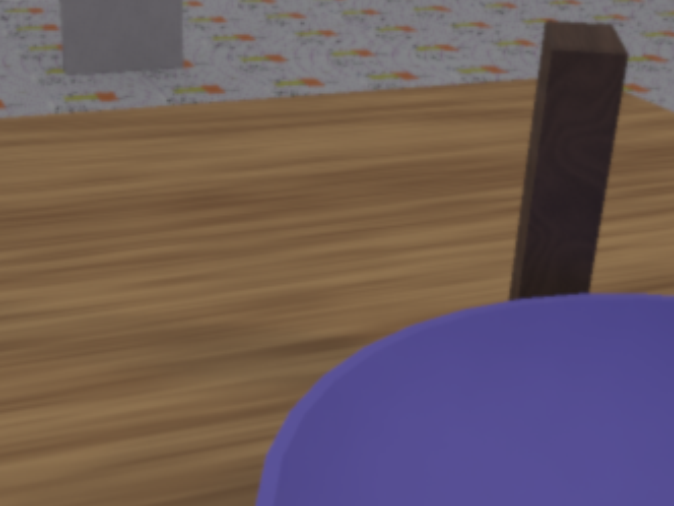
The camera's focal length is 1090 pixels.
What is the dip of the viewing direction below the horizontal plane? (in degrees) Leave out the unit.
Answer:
23
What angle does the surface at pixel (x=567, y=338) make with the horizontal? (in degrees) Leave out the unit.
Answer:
56
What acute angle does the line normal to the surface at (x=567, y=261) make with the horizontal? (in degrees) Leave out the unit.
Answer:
0
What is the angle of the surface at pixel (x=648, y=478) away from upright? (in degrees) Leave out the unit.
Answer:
64
